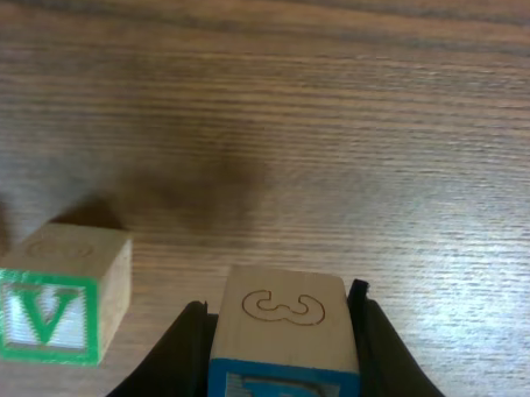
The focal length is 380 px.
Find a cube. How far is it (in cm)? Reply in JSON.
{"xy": [56, 290], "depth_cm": 10.2}
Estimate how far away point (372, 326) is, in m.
0.077
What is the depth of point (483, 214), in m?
0.133
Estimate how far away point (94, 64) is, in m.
0.114
